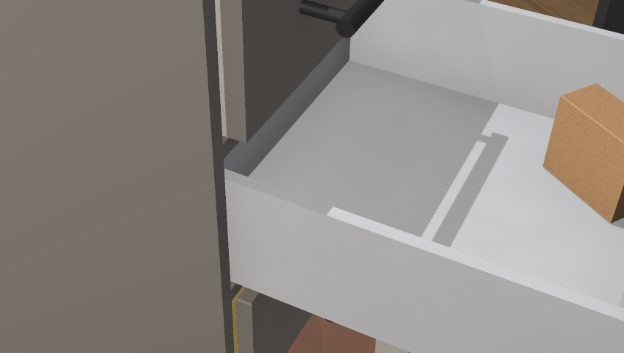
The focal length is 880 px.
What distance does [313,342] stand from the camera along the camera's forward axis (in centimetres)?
79.1

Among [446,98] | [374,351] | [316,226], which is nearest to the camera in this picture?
[316,226]

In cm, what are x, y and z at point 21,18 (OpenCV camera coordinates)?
(-15.3, -8.3, 46.4)

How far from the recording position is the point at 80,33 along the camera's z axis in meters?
0.45

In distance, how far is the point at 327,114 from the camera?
67.6cm

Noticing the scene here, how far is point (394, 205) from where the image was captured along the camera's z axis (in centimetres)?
59.8

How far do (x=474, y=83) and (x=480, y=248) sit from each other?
0.570 ft

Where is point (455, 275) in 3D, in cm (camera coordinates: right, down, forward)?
(7.4, 5.1, 45.3)

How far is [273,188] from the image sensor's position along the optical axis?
1.598 feet

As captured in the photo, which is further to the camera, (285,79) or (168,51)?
(285,79)

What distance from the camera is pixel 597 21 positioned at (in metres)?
2.02

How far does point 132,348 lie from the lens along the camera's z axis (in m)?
0.62

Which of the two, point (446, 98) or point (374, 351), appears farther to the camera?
point (374, 351)

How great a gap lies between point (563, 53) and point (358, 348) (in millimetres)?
311

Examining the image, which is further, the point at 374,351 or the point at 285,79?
the point at 374,351

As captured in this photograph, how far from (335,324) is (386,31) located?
0.897ft

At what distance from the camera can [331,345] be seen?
30.92 inches

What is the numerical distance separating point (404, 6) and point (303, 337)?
0.31 meters

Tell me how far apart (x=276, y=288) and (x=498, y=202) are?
0.17 meters

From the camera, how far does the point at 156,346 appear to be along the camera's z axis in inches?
23.61

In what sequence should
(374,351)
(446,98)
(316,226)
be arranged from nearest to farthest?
1. (316,226)
2. (446,98)
3. (374,351)

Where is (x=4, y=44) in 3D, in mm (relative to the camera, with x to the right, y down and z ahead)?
(-170, -73, 483)

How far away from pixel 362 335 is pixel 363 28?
0.898 feet
